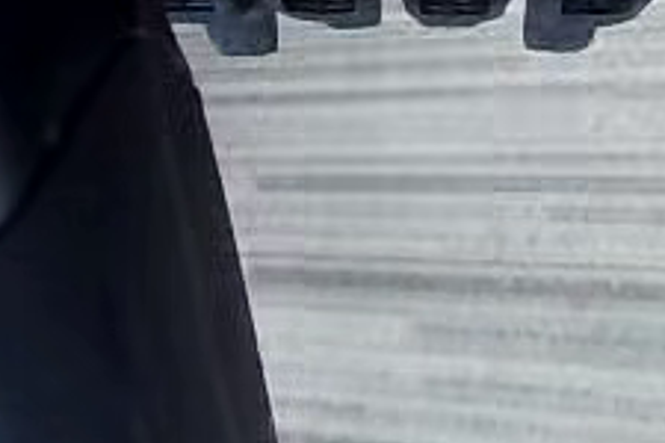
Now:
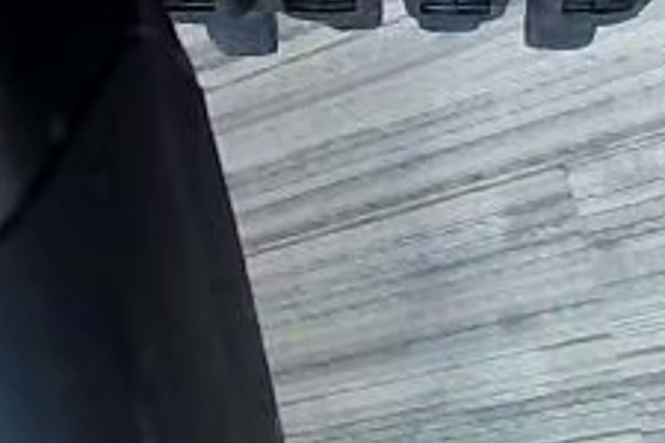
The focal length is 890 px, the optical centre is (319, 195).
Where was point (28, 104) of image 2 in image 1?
on the gripper
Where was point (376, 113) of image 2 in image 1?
hidden
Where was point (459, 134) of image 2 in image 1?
hidden
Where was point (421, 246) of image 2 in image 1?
out of view
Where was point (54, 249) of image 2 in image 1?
on the gripper
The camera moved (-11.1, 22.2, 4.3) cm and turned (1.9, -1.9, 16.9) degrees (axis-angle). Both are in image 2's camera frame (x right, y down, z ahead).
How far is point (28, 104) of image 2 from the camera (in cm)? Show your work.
In image 1: it moves with the camera, so can't triangulate
Estimated depth ~ 4.8 cm
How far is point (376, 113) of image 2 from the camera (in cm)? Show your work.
In image 1: hidden, so can't triangulate
Estimated depth ~ 66.5 cm
